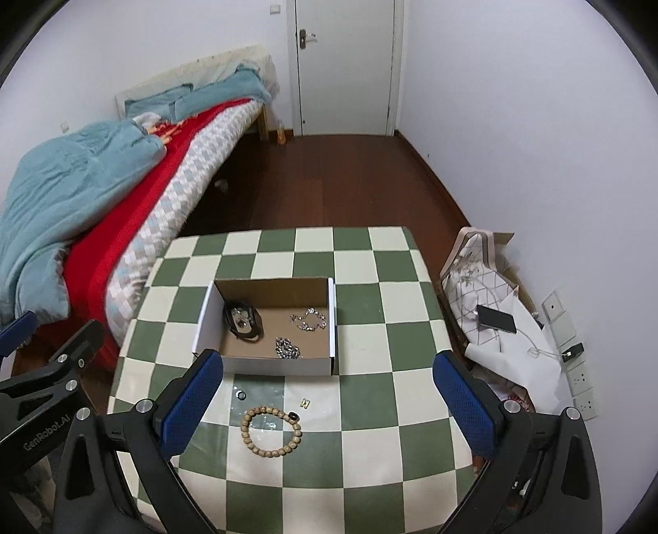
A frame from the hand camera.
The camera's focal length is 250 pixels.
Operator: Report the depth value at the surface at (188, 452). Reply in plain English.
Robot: The surface at (188, 452) sits about 245mm away.
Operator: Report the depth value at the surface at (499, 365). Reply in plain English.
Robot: The surface at (499, 365) sits about 516mm away.
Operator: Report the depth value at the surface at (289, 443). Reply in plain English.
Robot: The surface at (289, 443) sits about 264mm away.
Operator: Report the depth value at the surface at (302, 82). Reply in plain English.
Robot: The surface at (302, 82) sits about 1621mm away.
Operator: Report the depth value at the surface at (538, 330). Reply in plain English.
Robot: The surface at (538, 330) sits about 572mm away.
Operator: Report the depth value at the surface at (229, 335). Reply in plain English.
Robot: The surface at (229, 335) sits about 364mm away.
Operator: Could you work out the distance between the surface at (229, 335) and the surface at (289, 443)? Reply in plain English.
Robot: Around 185mm.
